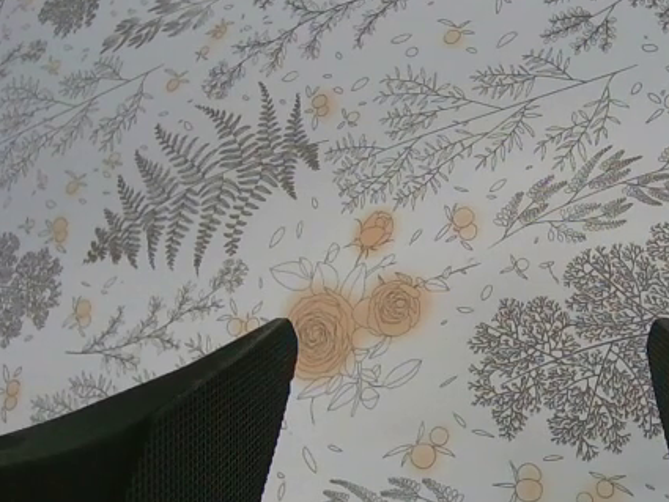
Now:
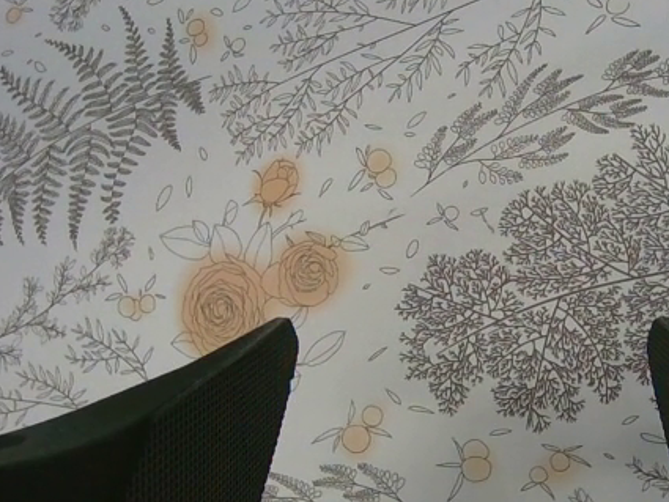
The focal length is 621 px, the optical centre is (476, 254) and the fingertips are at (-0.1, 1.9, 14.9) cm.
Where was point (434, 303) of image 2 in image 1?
[502, 340]
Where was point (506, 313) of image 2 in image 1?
[564, 353]
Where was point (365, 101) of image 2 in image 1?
[456, 168]
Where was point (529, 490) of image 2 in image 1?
out of view
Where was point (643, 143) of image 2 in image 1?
out of view
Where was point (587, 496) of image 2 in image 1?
out of view
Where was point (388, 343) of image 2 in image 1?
[458, 373]
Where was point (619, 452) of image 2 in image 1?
[659, 484]
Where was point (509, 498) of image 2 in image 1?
out of view
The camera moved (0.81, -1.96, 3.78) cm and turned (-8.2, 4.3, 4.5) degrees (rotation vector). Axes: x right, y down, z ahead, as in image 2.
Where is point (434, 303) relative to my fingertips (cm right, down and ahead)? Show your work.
In image 1: (502, 340)
Lens distortion: small
With the camera's turn undone = (502, 340) rotated by (8.2, -4.3, -4.5) degrees = (458, 250)
Shift in y = 250 - 303 = -53 px
Pixels from centre = 250 - 254 = -4 px
Depth = (focal length * move down - pixels from centre * move ahead) / shift = (621 * (-1.96) - (-4) * 3.78) / (-53) = (-1217.16 - (-15.12)) / (-53) = -1202.04 / (-53) = 22.7 cm
Right of the camera = (x - centre x) * depth / focal length = (434 - 476) * 22.7 / 621 = -1.5 cm
Down from the camera = (y - centre y) * depth / focal length = (303 - 254) * 22.7 / 621 = 1.8 cm
From the fingertips = (right, down, depth) - fingertips = (-1.5, 1.8, 22.7) - (-0.1, 1.9, 14.9) = (-1.4, -0.1, 7.8) cm
Between the fingers? no
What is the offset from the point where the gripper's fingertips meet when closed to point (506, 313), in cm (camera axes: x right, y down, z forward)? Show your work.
In image 1: (564, 353)
Lens distortion: small
With the camera's turn undone = (564, 353) rotated by (8.2, -4.3, -4.5) degrees = (520, 258)
Shift in y = 258 - 313 = -55 px
Pixels from centre = 258 - 254 = 4 px
Depth = (focal length * move down - pixels from centre * move ahead) / shift = (621 * (-1.96) - 4 * 3.78) / (-55) = (-1217.16 - 15.12) / (-55) = -1232.28 / (-55) = 22.4 cm
Right of the camera = (x - centre x) * depth / focal length = (506 - 476) * 22.4 / 621 = 1.1 cm
Down from the camera = (y - centre y) * depth / focal length = (313 - 254) * 22.4 / 621 = 2.1 cm
From the fingertips = (right, down, depth) - fingertips = (1.1, 2.1, 22.4) - (-0.1, 1.9, 14.9) = (1.2, 0.2, 7.5) cm
Between the fingers? no
